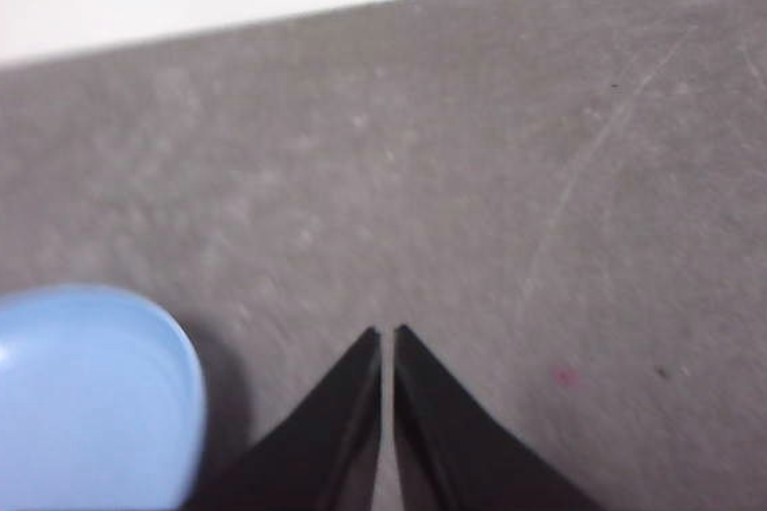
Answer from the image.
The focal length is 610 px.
Seen from the wrist camera, the blue plate at (62,399) is offset from the fingertips by 14.7 centimetres to the left.
Per the wrist feed, pointing the jaws at the blue plate at (62,399) needs a move down.
